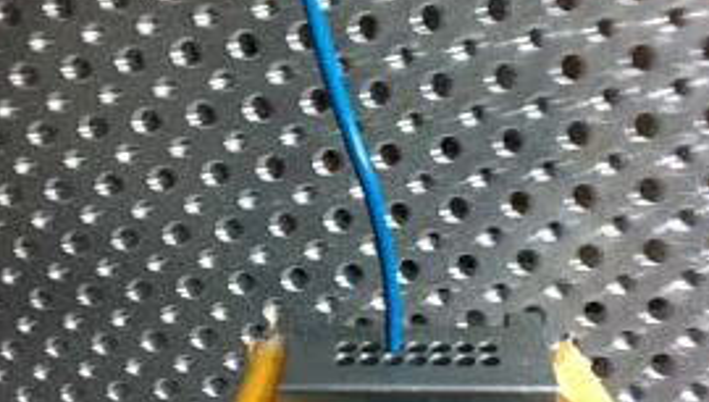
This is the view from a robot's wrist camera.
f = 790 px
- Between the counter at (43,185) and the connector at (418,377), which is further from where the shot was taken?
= counter
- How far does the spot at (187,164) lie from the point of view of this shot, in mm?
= 275
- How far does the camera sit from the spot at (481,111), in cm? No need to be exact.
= 25
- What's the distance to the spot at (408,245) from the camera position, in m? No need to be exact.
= 0.26
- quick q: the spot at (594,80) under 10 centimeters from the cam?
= No.
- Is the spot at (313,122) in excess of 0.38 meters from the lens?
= No.
